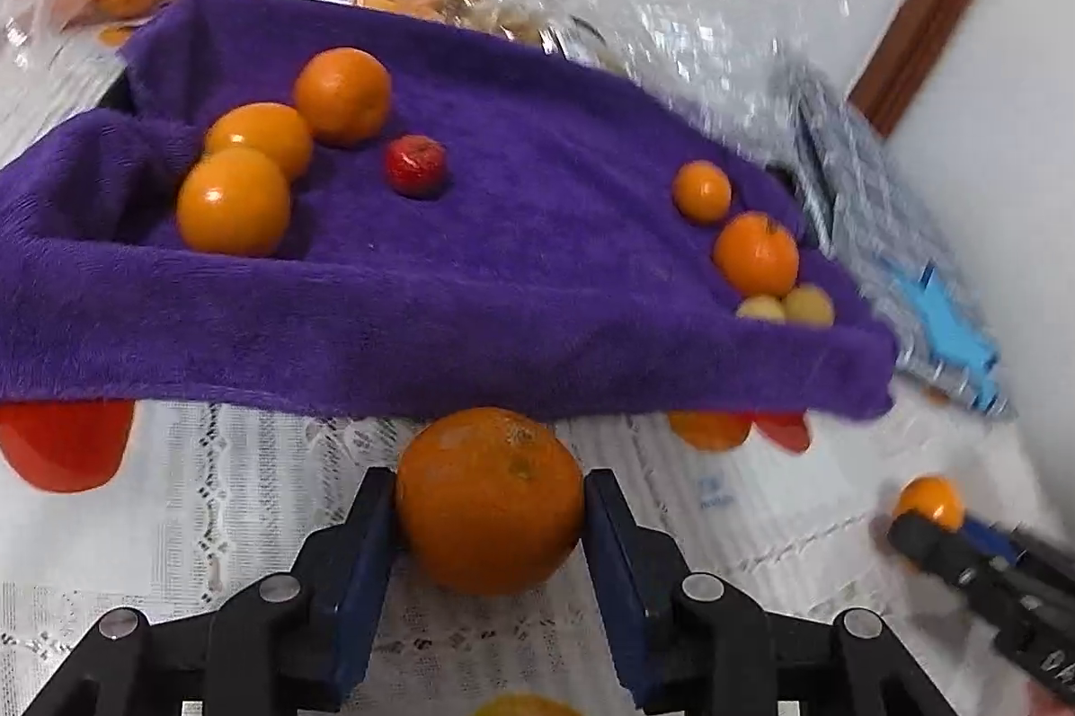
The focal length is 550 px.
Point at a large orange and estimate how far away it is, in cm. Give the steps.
Location: (490, 501)
Edges: (395, 502), (583, 502)
Size in the image = 583 - 395 = 188 px
Physical size ≈ 3.9 cm
Depth = focal length × physical size / size in the image = 550 × 3.9 / 188 = 11.4 cm
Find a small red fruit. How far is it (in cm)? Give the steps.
Location: (415, 164)
Edges: (385, 166), (447, 166)
Size in the image = 447 - 385 = 62 px
Physical size ≈ 2.3 cm
Depth = focal length × physical size / size in the image = 550 × 2.3 / 62 = 20.4 cm
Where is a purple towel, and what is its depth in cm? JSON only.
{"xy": [454, 313], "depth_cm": 13.1}
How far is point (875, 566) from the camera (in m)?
0.169
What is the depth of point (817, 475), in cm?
19.2
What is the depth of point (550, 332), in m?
0.141
